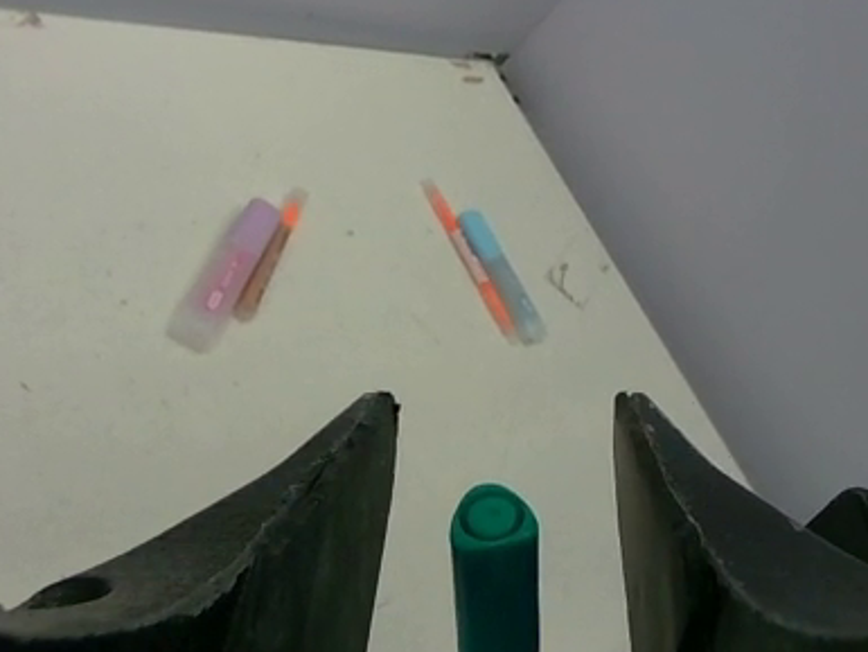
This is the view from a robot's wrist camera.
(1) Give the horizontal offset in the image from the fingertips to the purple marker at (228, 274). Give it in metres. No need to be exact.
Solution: Left: 0.19 metres
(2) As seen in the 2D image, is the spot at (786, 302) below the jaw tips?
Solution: No
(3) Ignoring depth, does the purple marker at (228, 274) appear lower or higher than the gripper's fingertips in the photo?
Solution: Higher
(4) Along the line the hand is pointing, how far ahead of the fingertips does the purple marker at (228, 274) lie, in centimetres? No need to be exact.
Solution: 26 centimetres
